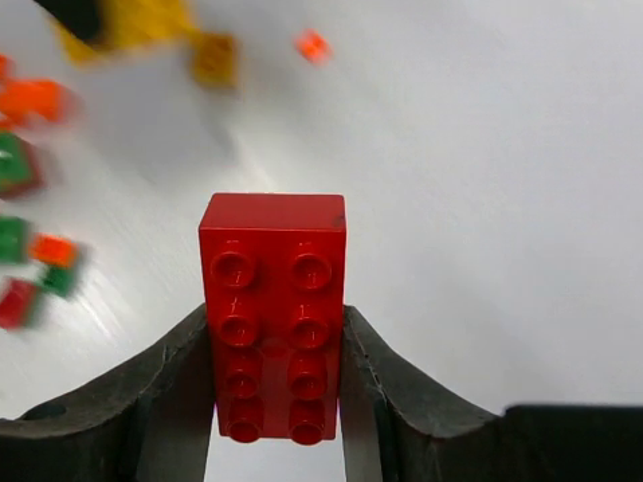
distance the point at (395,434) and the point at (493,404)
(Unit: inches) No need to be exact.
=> It's about 13 in.
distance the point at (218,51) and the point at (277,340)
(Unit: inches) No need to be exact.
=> It's about 12 in.
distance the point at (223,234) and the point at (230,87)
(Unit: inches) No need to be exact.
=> It's about 12 in.
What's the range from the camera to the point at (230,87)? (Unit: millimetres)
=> 385 mm, roughly.
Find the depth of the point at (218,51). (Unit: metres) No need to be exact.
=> That's 0.38 m.
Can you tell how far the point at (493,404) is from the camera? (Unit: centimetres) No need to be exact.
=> The depth is 37 cm.
